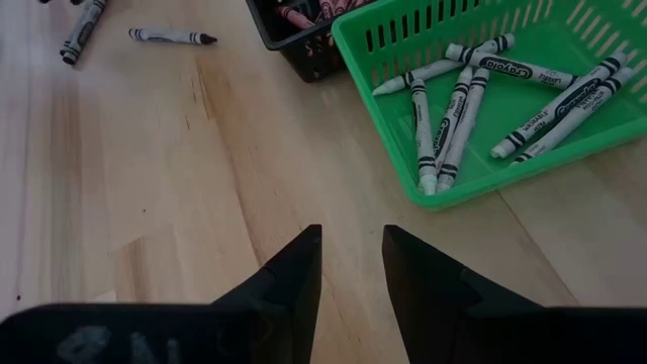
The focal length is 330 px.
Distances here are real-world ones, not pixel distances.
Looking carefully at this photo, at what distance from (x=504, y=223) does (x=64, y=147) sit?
323 millimetres

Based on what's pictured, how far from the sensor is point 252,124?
230 mm

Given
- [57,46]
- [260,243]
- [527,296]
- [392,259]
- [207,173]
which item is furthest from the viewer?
[57,46]

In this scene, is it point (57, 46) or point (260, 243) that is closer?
point (260, 243)

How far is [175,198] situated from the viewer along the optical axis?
220 millimetres

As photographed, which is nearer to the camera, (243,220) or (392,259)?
(392,259)

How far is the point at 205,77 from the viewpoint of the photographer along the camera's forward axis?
0.258 metres

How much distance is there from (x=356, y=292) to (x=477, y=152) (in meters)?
0.103

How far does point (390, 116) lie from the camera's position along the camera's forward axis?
0.673 feet

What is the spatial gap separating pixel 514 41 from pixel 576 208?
107mm

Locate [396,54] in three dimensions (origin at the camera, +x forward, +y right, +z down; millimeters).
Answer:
(195, 43, -78)

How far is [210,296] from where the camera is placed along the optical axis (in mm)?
188

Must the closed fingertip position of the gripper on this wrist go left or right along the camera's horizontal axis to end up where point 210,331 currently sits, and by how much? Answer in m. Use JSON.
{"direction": "left", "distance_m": 0.022}

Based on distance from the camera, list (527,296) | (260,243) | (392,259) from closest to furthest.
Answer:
(392,259)
(527,296)
(260,243)

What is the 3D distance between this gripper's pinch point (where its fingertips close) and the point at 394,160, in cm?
4.3

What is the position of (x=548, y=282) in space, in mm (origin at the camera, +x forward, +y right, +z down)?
(155, 106, 47)

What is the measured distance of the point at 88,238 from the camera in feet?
0.730

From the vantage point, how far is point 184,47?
27.9 centimetres

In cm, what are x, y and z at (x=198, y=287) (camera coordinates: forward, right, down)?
(19.1, -7.5, 6.0)

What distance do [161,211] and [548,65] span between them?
0.261m

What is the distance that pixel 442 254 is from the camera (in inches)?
3.26

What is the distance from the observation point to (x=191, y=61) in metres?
0.269

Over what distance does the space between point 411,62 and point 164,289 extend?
0.206 m

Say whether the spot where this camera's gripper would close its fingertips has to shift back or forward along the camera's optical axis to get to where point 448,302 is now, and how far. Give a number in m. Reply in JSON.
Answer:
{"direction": "back", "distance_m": 0.046}

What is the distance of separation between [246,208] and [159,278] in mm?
67

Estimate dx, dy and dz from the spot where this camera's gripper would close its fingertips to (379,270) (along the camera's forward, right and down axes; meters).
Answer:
(0.064, 0.019, 0.026)
